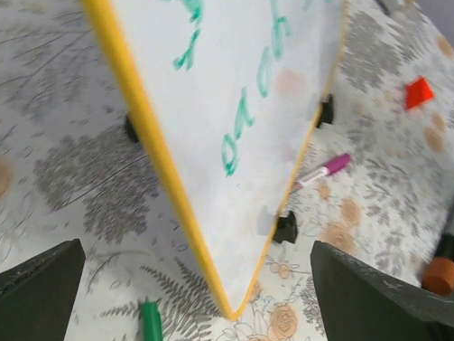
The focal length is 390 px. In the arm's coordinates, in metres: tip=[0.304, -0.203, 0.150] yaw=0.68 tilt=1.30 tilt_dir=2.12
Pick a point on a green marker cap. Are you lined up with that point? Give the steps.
Green marker cap: at (149, 307)
Where the gripper would land if it went straight down: (108, 300)
Error right in the image ≈ 0.026 m
Error up in the image ≈ -0.004 m
Image right, in the arm's axes = (cos(yaw), sin(yaw)) = (cos(0.68), sin(0.68)) = (0.778, 0.629)
Image up, in the arm's axes = (-sin(yaw), cos(yaw)) = (-0.629, 0.778)
Move = error right · image right + error up · image up = 0.026 · (0.778, 0.629) + (-0.004) · (-0.629, 0.778) = (0.023, 0.013) m
New position = tip + move = (0.304, -0.203) + (0.023, 0.013) = (0.327, -0.190) m
Distance to move = √(0.023² + 0.013²) = 0.026 m
Lined up (within 0.02 m)? 0.026 ≥ 0.02, so no
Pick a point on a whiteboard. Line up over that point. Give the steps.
Whiteboard: at (223, 49)
Where the gripper would land if it went straight down: (108, 300)
Error right in the image ≈ 0.004 m
Error up in the image ≈ 0.086 m
Image right, in the arm's axes = (cos(yaw), sin(yaw)) = (cos(0.68), sin(0.68)) = (0.778, 0.629)
Image up, in the arm's axes = (-sin(yaw), cos(yaw)) = (-0.629, 0.778)
Move = error right · image right + error up · image up = 0.004 · (0.778, 0.629) + 0.086 · (-0.629, 0.778) = (-0.051, 0.069) m
New position = tip + move = (0.304, -0.203) + (-0.051, 0.069) = (0.253, -0.134) m
Distance to move = √((-0.051)² + 0.069²) = 0.086 m
Lined up to begin with (within 0.02 m)? 0.086 ≥ 0.02, so no
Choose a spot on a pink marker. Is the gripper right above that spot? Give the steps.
Pink marker: at (335, 165)
Where the gripper would land if it went straight down: (108, 300)
Error right in the image ≈ 0.220 m
Error up in the image ≈ 0.149 m
Image right, in the arm's axes = (cos(yaw), sin(yaw)) = (cos(0.68), sin(0.68)) = (0.778, 0.629)
Image up, in the arm's axes = (-sin(yaw), cos(yaw)) = (-0.629, 0.778)
Move = error right · image right + error up · image up = 0.220 · (0.778, 0.629) + 0.149 · (-0.629, 0.778) = (0.077, 0.254) m
New position = tip + move = (0.304, -0.203) + (0.077, 0.254) = (0.381, 0.051) m
Distance to move = √(0.077² + 0.254²) = 0.265 m
Lined up (within 0.02 m)? 0.265 ≥ 0.02, so no
